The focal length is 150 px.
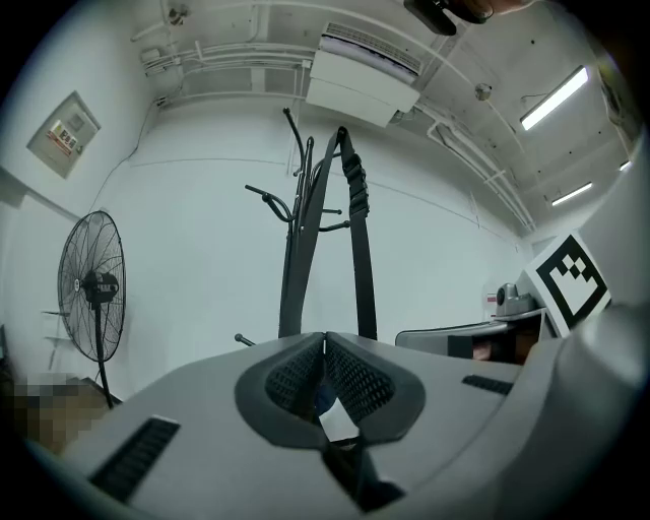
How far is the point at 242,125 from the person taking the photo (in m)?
1.12

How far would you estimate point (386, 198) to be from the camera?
1.31 meters

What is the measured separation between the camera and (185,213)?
0.86 m

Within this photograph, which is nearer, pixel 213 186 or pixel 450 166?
pixel 213 186

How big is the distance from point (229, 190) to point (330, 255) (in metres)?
0.89

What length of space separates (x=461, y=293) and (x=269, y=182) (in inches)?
84.92

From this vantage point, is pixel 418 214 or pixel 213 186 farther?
pixel 418 214

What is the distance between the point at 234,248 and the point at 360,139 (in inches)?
65.65

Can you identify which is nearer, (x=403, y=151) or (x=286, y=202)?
(x=286, y=202)

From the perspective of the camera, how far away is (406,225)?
129.3 cm

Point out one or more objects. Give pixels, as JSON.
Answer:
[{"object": "white tag", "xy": [332, 418]}, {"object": "black strap", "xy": [355, 244]}]

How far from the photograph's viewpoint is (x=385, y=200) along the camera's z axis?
1297 mm

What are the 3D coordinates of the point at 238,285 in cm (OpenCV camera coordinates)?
(-52.0, 17.1, 84.9)

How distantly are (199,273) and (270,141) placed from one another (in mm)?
1226

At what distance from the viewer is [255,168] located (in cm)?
105.2

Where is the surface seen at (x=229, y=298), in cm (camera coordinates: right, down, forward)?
(-57.2, 24.3, 82.0)

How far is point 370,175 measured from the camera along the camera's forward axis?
1.33 meters

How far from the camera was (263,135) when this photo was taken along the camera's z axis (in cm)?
113.8
